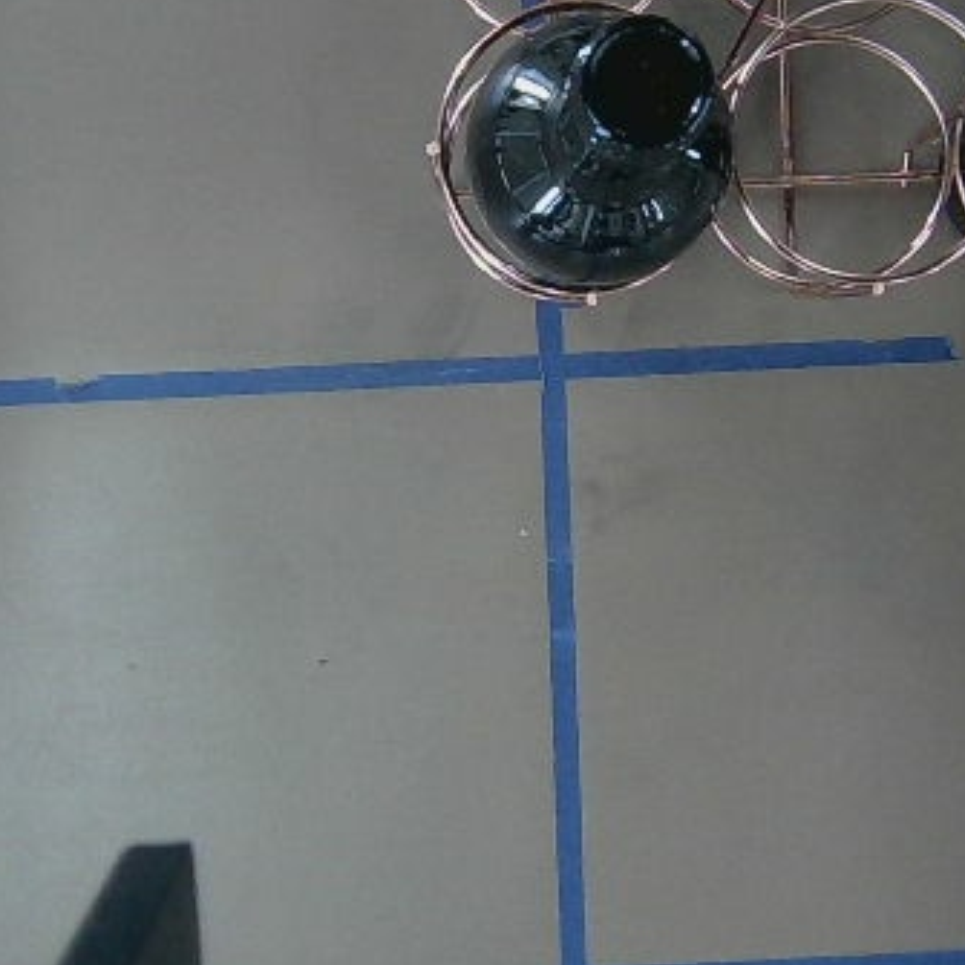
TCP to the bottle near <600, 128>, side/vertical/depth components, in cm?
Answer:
right: 0.8 centimeters, up: 9.6 centimeters, forward: 10.5 centimeters
